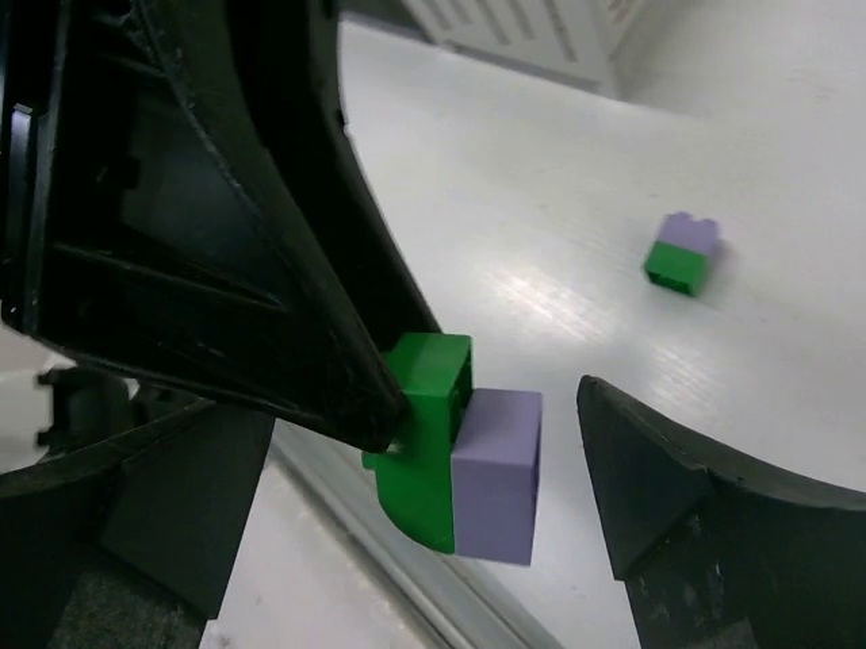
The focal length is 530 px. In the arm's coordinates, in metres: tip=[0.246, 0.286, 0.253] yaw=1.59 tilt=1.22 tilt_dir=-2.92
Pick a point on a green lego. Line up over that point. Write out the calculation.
Green lego: at (430, 364)
Going straight down, the gripper lands at: (423, 388)
Error right in the image ≈ 0.013 m
Error up in the image ≈ 0.002 m
Image right, in the arm's axes = (cos(yaw), sin(yaw)) = (cos(1.59), sin(1.59)) = (-0.019, 1.000)
Image up, in the arm's axes = (-sin(yaw), cos(yaw)) = (-1.000, -0.019)
Move = error right × image right + error up × image up = 0.013 × (-0.019, 1.000) + 0.002 × (-1.000, -0.019) = (-0.002, 0.013) m
Goal = tip + move = (0.246, 0.286) + (-0.002, 0.013) = (0.244, 0.299) m
Length of the move = √((-0.002)² + 0.013²) = 0.013 m
Lined up before moving (within 0.02 m)? 0.013 < 0.02, so yes
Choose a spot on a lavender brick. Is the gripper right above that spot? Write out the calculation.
Lavender brick: at (497, 446)
Going straight down, the gripper lands at: (423, 388)
Error right in the image ≈ 0.028 m
Error up in the image ≈ -0.018 m
Image right, in the arm's axes = (cos(yaw), sin(yaw)) = (cos(1.59), sin(1.59)) = (-0.019, 1.000)
Image up, in the arm's axes = (-sin(yaw), cos(yaw)) = (-1.000, -0.019)
Move = error right × image right + error up × image up = 0.028 × (-0.019, 1.000) + (-0.018) × (-1.000, -0.019) = (0.017, 0.028) m
Goal = tip + move = (0.246, 0.286) + (0.017, 0.028) = (0.263, 0.314) m
Length of the move = √(0.017² + 0.028²) = 0.033 m
Lined up (within 0.02 m)? 0.033 ≥ 0.02, so no
